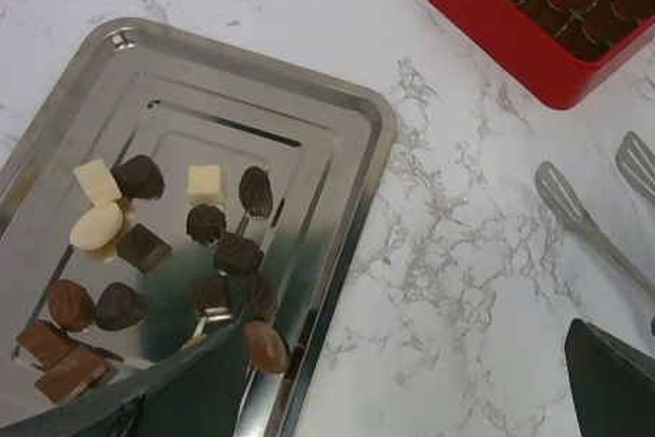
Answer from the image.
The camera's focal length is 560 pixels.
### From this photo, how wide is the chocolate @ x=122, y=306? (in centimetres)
The chocolate @ x=122, y=306 measures 3.0 centimetres across.

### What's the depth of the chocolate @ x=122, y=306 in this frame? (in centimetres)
The distance between the lens and the chocolate @ x=122, y=306 is 37.1 centimetres.

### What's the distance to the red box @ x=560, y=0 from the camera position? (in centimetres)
Measured from the camera, the red box @ x=560, y=0 is 48.3 centimetres away.

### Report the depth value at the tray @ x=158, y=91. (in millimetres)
The camera sees the tray @ x=158, y=91 at a depth of 449 millimetres.

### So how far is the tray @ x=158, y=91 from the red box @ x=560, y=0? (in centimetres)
The tray @ x=158, y=91 and the red box @ x=560, y=0 are 34.6 centimetres apart.

